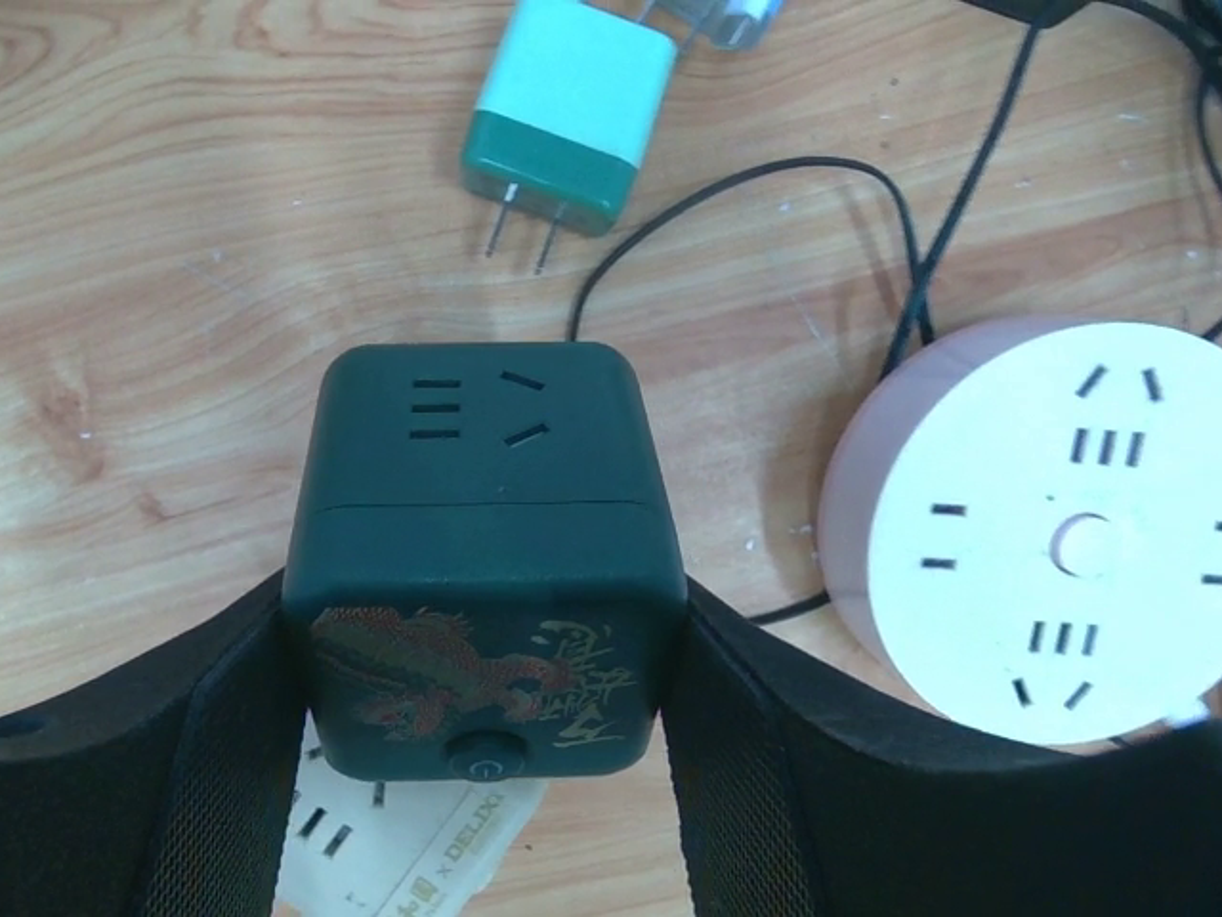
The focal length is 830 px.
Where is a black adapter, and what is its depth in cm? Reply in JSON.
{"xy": [485, 587], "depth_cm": 10.4}
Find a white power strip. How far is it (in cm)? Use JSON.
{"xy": [396, 845], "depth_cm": 16.5}
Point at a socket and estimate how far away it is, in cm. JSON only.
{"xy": [1053, 530], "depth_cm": 18.3}
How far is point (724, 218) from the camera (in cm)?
21.7
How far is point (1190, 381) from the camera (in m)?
0.176
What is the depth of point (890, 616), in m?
0.187
